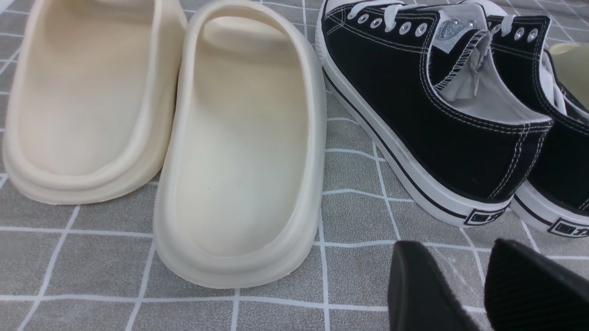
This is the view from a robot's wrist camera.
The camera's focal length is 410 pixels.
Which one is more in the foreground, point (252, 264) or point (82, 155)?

Point (252, 264).

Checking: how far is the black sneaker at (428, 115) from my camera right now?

27.4 centimetres.

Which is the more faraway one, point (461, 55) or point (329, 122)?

Point (329, 122).

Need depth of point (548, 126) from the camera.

22.7 centimetres.

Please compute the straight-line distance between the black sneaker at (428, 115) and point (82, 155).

22.9 centimetres.

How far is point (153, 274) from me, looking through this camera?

23.8 centimetres.

